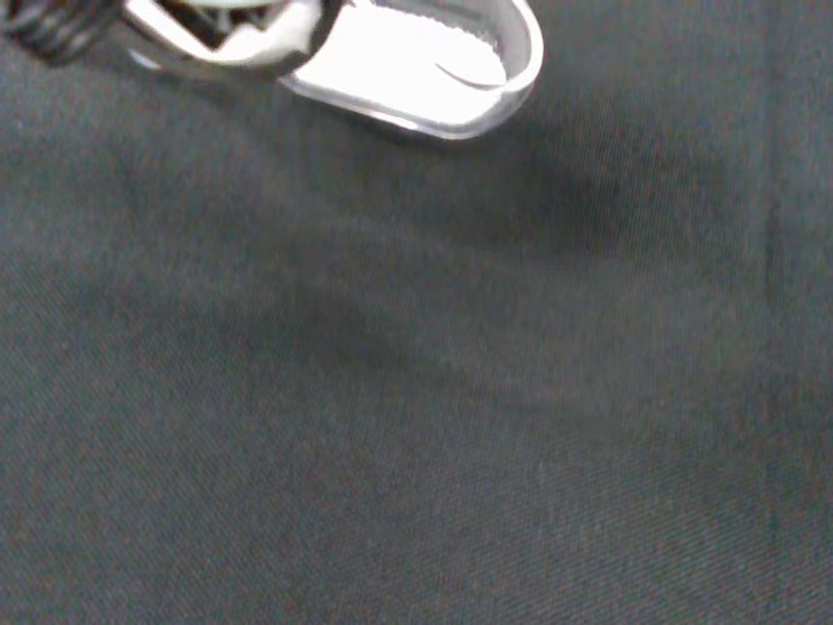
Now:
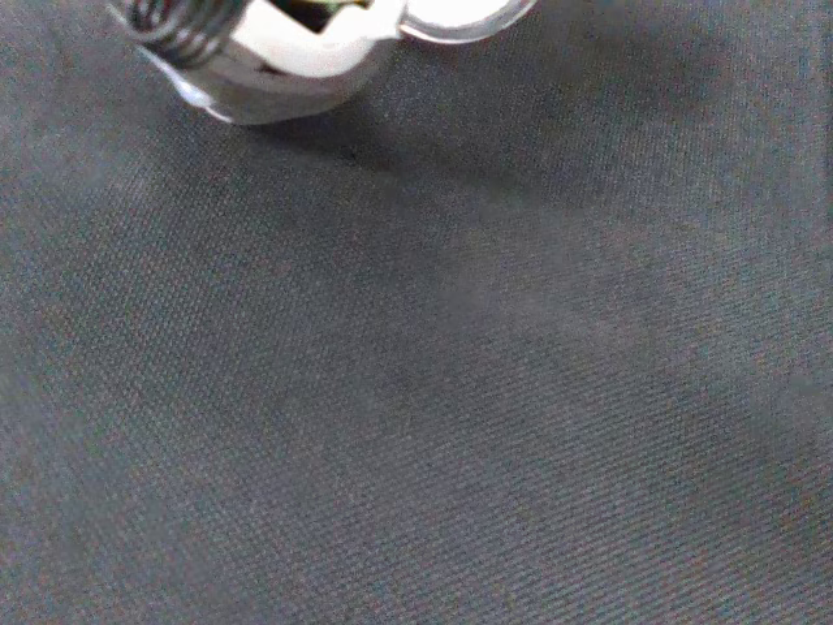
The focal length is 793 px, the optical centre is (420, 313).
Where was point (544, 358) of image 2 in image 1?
[523, 419]
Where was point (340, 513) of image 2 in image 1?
[359, 554]
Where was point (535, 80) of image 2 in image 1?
[517, 174]
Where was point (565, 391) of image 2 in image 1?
[541, 446]
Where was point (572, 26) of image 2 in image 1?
[549, 123]
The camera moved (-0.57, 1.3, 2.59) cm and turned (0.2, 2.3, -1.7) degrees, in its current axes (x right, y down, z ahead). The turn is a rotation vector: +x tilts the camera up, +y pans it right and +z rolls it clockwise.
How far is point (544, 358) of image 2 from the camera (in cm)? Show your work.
Match in image 1: (523, 419)
Lens distortion: small
With the camera's turn undone = (523, 419) rotated by (-0.2, -2.3, 1.7) degrees = (488, 424)
Disparity in y = 424 - 358 = 66 px
Pixels from centre = 424 - 313 = 111 px
Depth = (focal length * move down - pixels from centre * move ahead) / disparity = (793 * 1.3 - 111 * 2.59) / 66 = (1030.9 - 287.49) / 66 = 743.41 / 66 = 11.3 cm
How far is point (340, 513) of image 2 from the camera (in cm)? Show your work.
Match in image 1: (359, 554)
Lens distortion: small
With the camera's turn undone = (359, 554) rotated by (-0.2, -2.3, 1.7) degrees = (320, 556)
Disparity in y = 556 - 513 = 43 px
Pixels from centre = 556 - 313 = 243 px
Depth = (focal length * move down - pixels from centre * move ahead) / disparity = (793 * 1.3 - 243 * 2.59) / 43 = (1030.9 - 629.37) / 43 = 401.53 / 43 = 9.3 cm
